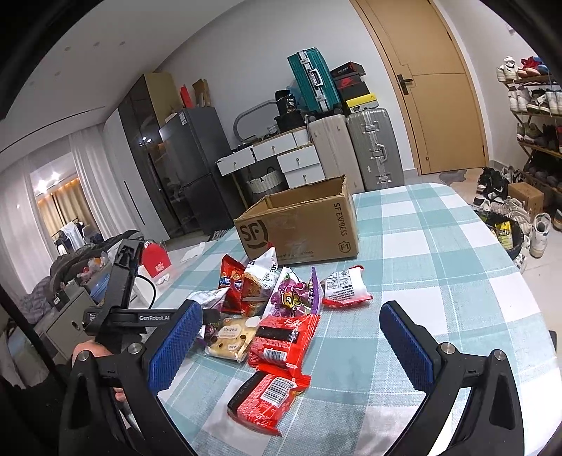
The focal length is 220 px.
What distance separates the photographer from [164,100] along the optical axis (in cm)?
211.3

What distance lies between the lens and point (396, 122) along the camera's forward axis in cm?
184.1

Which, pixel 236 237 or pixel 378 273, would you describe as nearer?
pixel 378 273

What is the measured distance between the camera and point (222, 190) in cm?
234.0

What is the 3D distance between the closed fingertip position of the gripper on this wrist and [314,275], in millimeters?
142

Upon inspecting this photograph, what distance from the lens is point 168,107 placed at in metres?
2.186

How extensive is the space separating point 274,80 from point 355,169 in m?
1.413

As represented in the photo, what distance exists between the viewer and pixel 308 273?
378 mm

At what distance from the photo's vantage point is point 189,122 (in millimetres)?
1953

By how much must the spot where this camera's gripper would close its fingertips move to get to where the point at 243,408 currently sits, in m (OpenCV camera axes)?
(-0.045, 0.119, 0.024)

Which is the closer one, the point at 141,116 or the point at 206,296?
the point at 206,296

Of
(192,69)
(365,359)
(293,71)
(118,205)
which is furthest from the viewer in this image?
(118,205)

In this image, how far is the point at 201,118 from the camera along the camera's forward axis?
207.1 cm

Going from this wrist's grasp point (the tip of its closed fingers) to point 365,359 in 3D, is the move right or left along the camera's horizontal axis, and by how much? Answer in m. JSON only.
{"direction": "right", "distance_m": 0.078}

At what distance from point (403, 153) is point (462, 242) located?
7.156ft

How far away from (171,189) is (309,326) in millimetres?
3083

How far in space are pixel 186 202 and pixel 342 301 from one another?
2903mm

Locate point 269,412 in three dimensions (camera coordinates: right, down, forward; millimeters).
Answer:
(-19, 157, 150)

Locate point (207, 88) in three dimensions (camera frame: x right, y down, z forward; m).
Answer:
(-1.090, -1.999, 2.125)

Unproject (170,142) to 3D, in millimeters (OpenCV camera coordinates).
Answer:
(-1501, -1240, 2178)

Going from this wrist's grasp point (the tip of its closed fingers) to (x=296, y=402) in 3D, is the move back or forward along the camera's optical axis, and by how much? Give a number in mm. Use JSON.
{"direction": "forward", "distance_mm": 45}

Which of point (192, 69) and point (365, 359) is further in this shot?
point (192, 69)

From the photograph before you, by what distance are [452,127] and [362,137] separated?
1.249m

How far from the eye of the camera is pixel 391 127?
4.897 ft

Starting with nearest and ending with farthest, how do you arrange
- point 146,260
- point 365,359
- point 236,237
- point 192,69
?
point 365,359, point 236,237, point 146,260, point 192,69

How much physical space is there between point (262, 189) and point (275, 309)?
6.736 ft

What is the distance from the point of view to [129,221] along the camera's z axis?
10.183 ft
